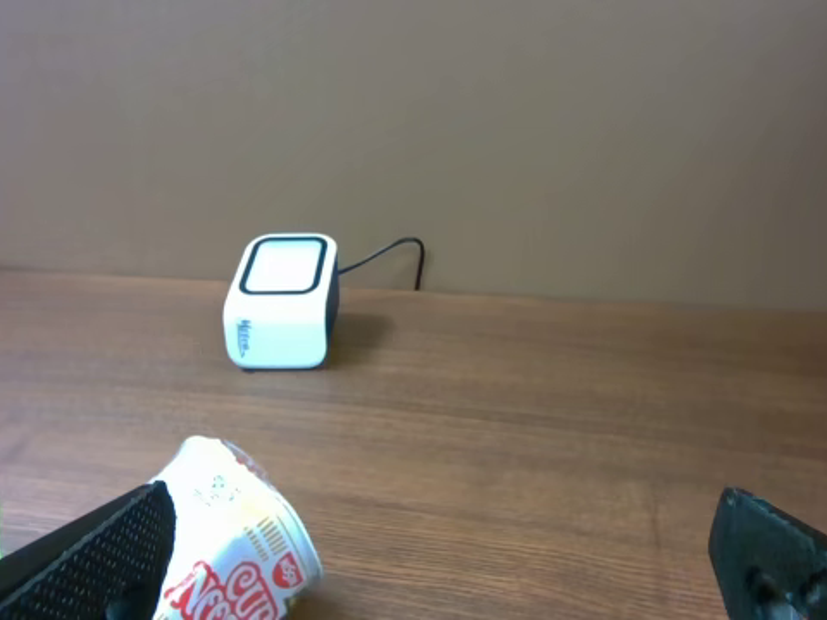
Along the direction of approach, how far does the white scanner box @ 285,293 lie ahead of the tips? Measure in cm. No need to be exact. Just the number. 38
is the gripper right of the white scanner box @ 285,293 Yes
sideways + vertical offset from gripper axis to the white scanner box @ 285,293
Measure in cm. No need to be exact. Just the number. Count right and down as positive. [-14, 12]
